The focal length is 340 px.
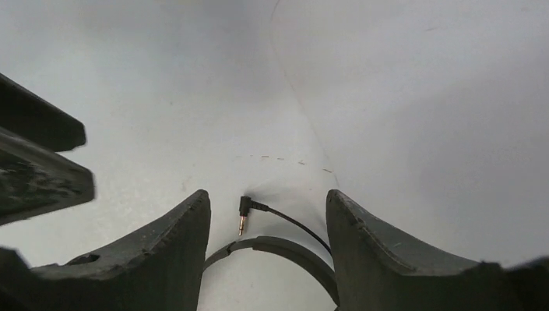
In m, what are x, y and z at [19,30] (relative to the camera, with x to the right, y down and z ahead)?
(-0.196, -0.095, 0.250)

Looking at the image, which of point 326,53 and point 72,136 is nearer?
point 72,136

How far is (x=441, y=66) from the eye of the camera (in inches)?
9.51

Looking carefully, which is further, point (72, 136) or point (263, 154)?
point (263, 154)

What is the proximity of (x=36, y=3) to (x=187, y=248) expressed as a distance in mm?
256

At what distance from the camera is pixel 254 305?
24.5 centimetres

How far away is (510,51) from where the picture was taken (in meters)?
0.240

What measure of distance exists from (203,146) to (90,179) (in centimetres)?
12.2

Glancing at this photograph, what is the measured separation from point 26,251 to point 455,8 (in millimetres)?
365

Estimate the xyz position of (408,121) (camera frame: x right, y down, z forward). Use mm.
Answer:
(96, -24, 242)

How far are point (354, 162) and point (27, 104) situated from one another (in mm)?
197

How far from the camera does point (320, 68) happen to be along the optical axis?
0.244 meters

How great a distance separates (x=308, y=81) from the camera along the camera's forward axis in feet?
0.801

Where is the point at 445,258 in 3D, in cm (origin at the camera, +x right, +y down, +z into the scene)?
(3.7, 2.3, 7.4)

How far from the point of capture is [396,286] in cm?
6.4

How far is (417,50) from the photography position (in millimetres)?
242

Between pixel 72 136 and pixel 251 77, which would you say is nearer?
pixel 72 136

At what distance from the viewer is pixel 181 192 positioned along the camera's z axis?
24.6cm

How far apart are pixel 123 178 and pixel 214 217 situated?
7.5 cm

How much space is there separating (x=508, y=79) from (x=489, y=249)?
0.399 ft

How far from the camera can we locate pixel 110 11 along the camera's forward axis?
248 millimetres
